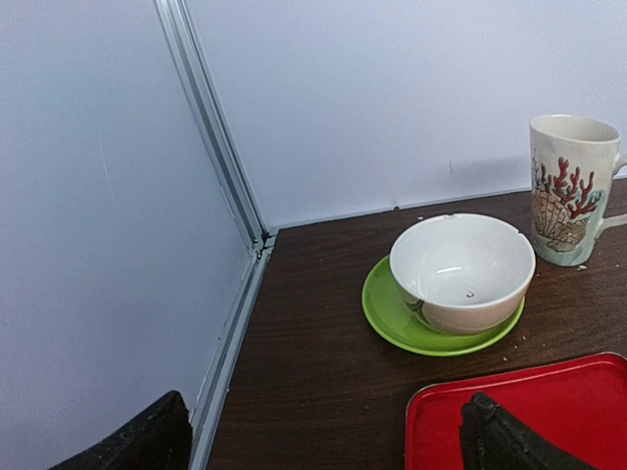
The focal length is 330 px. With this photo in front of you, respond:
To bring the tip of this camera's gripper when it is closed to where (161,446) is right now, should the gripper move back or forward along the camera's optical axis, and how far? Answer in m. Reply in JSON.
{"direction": "back", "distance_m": 0.019}

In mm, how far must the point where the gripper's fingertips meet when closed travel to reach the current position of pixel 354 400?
160

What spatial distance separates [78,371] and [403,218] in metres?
0.403

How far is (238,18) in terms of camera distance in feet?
1.166

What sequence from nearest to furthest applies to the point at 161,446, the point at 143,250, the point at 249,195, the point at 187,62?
the point at 161,446 → the point at 143,250 → the point at 187,62 → the point at 249,195

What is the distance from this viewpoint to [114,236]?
238 millimetres

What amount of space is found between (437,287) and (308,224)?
0.243 metres

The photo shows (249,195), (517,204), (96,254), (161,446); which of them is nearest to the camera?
(161,446)

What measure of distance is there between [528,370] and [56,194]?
37.1 centimetres

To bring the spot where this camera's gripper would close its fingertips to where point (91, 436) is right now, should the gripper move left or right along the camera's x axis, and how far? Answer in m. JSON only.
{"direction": "left", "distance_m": 0.161}

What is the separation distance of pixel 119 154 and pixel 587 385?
43.6cm

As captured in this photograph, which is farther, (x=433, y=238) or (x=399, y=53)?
(x=399, y=53)

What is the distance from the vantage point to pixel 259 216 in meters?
0.515

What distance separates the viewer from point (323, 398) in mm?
244

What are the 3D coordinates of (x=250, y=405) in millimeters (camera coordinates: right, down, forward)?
(-60, 136, 252)

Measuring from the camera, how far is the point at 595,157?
7.98 inches

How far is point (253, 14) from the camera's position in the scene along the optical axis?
35.2 cm

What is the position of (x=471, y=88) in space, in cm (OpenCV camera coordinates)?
(20.2, -21.0, 37.8)

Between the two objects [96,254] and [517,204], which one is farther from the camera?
[517,204]

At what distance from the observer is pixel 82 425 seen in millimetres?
160

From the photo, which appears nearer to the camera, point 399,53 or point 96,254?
point 96,254

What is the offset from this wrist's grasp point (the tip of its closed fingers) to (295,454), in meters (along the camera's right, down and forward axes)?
(-0.020, 0.100, 0.113)

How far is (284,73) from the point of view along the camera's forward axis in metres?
0.396

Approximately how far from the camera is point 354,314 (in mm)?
314

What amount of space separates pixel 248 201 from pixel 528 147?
0.433m

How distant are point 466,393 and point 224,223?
14.11 inches

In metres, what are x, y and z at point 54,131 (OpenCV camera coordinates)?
(-0.199, -0.084, 0.180)
